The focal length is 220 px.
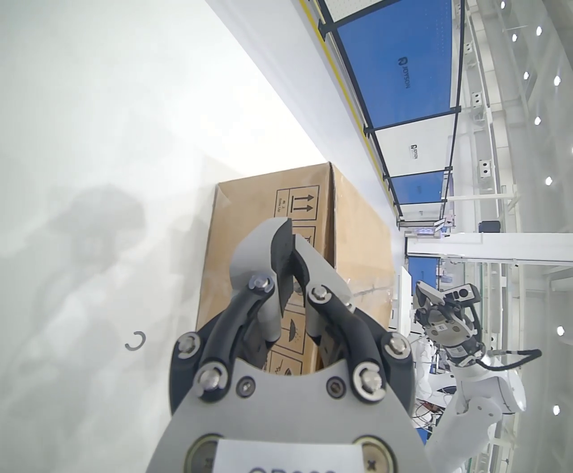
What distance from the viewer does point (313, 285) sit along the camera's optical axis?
0.093 meters

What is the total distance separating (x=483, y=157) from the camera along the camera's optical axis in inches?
175.63

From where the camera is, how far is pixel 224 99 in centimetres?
28.8

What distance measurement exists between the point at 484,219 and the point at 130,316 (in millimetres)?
6866

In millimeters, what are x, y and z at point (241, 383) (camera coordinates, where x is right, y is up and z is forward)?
(-15, -43, 61)

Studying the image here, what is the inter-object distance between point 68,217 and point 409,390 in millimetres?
247

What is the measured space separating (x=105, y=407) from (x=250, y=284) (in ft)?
0.737

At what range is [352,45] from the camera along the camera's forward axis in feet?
6.518

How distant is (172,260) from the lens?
9.23 inches

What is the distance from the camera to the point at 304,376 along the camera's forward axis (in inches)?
2.40

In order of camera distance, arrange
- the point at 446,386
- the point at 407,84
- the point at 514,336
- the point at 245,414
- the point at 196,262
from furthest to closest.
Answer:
the point at 514,336 → the point at 407,84 → the point at 446,386 → the point at 196,262 → the point at 245,414

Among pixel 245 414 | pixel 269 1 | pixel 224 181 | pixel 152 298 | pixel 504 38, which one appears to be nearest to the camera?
pixel 245 414

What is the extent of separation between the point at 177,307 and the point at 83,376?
9.4 cm

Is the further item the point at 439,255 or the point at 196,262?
the point at 439,255

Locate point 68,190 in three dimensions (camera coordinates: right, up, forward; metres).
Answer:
(-0.182, 0.037, 0.162)

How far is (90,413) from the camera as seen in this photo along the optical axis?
0.556 ft

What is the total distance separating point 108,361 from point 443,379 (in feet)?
7.127

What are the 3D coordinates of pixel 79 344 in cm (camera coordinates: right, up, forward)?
(-18.0, -9.1, 16.7)

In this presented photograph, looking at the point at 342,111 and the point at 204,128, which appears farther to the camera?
the point at 342,111

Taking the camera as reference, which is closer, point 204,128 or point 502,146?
point 204,128

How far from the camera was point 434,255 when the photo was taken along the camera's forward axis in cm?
572.4

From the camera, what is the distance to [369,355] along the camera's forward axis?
6.5cm

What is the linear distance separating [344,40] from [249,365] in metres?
2.749
